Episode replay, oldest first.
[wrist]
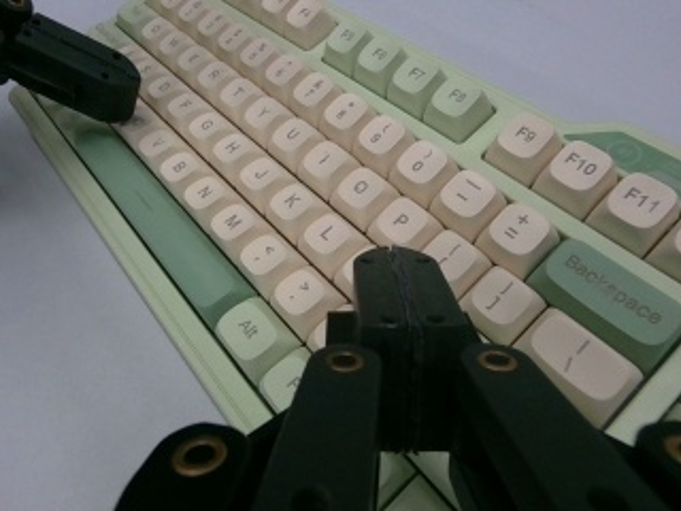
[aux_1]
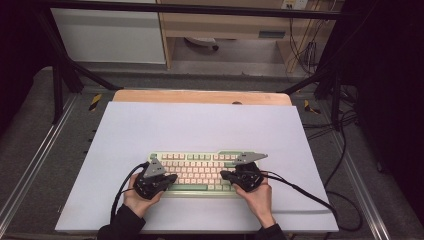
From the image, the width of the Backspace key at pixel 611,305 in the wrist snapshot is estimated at 1.8 cm.
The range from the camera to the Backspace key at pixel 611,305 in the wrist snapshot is 11.6 cm.
